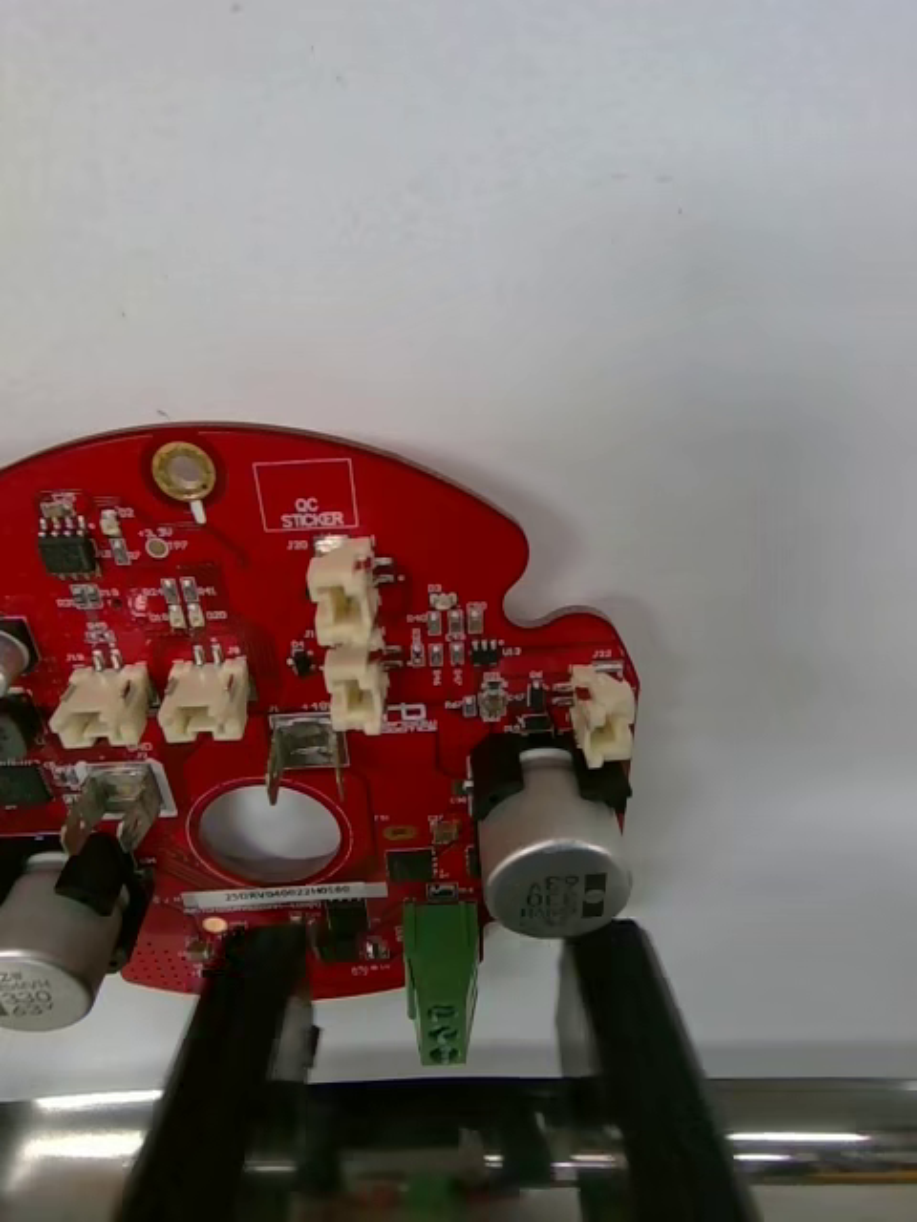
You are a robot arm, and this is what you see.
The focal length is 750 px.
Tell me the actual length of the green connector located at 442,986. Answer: 2.1 cm
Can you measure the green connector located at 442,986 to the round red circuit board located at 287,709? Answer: 4.3 cm
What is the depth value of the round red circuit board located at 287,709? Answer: 8.6 cm
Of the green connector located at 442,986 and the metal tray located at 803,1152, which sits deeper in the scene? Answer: The metal tray
